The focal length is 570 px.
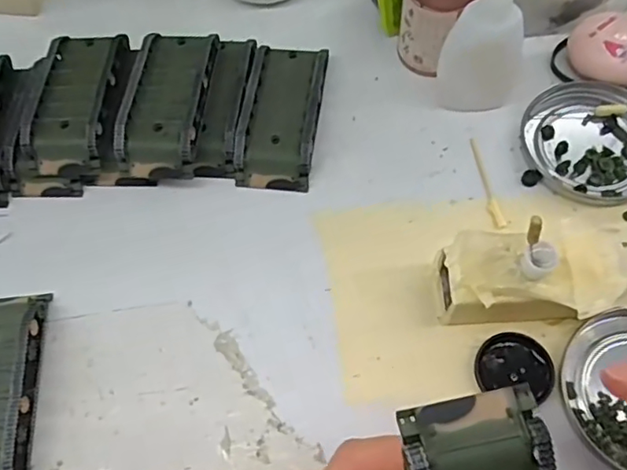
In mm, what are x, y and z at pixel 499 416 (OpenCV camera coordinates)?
(57, 56, 175)

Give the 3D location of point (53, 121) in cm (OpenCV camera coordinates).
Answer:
(-14.9, -6.5, 32.9)

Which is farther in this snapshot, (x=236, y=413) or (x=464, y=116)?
(x=464, y=116)

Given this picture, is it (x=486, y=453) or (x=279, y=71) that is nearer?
(x=486, y=453)

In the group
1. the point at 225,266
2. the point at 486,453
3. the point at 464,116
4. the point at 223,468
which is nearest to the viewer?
the point at 486,453

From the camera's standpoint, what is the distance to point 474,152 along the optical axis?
33.4cm

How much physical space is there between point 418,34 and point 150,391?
9.70 inches

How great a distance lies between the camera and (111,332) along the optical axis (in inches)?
11.77

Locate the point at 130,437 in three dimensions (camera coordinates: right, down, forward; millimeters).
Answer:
(-88, 98, 276)

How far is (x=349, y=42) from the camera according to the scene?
0.371 metres

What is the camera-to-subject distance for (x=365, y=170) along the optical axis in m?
0.334

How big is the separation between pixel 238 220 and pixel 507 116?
0.560 ft

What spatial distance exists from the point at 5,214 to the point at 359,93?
0.224 metres

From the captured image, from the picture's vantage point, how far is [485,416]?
0.175 m

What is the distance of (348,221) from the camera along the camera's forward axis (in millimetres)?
320

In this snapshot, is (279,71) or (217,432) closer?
(217,432)

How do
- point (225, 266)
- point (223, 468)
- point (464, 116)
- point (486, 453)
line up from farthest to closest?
point (464, 116)
point (225, 266)
point (223, 468)
point (486, 453)

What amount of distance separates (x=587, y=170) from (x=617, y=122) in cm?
3.9

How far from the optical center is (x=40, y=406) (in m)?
0.284

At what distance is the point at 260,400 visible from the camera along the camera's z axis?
0.280m

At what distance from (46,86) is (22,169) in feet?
0.170

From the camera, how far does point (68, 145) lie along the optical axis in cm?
32.1

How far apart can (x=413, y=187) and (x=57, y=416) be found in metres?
0.222
